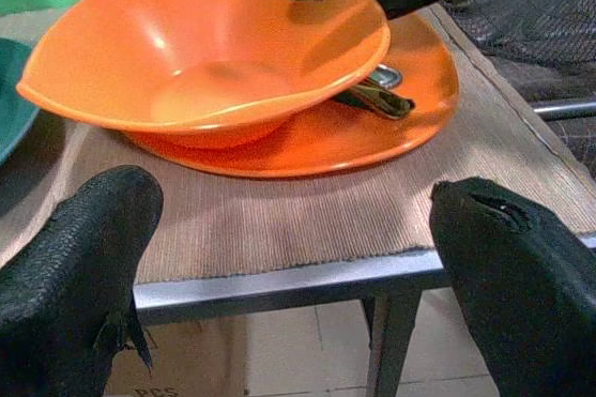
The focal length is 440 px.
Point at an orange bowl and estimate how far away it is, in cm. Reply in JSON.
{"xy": [200, 57], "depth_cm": 28.5}
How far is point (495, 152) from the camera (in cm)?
21.4
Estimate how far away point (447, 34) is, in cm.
29.8
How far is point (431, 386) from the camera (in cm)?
72.7
